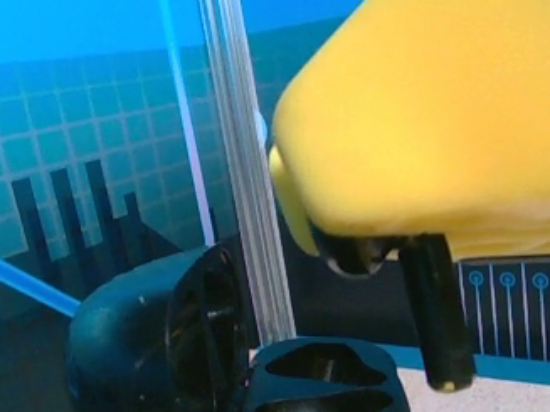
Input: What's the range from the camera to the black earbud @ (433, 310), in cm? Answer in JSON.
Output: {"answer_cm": 7.5}
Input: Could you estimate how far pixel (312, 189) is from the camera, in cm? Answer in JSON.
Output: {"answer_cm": 6.5}
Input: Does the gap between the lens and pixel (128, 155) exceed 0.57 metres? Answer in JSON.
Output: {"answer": true}
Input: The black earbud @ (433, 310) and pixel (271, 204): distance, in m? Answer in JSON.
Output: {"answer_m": 0.793}
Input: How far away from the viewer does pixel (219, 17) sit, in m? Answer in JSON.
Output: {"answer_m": 0.818}
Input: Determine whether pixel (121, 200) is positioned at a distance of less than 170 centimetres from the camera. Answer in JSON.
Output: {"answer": true}
